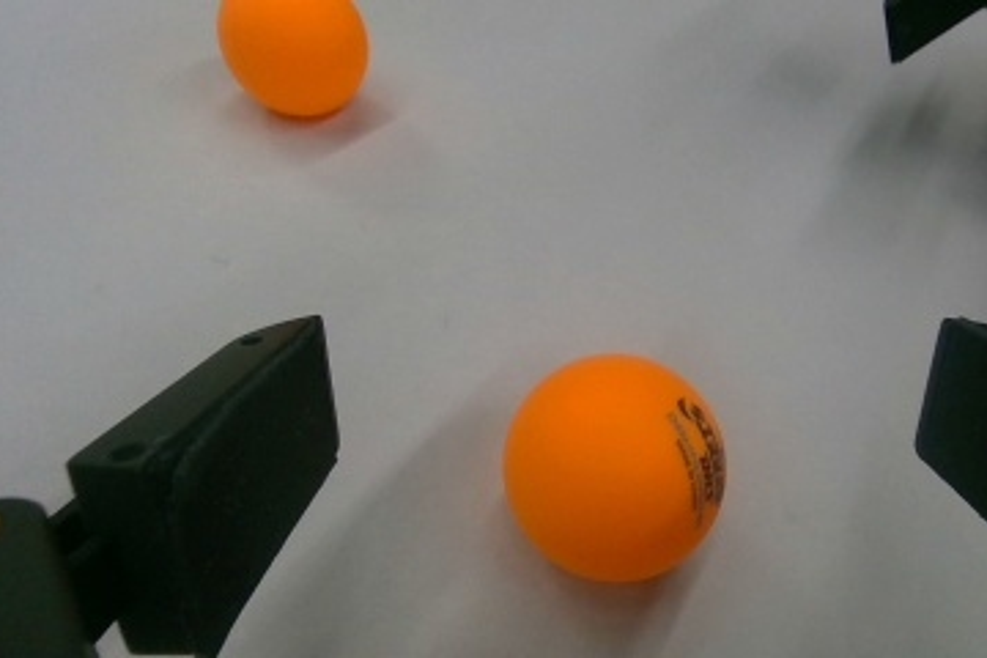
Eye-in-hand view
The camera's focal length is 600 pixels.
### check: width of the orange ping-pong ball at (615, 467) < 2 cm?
no

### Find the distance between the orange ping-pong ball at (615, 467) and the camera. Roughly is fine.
approx. 9 cm

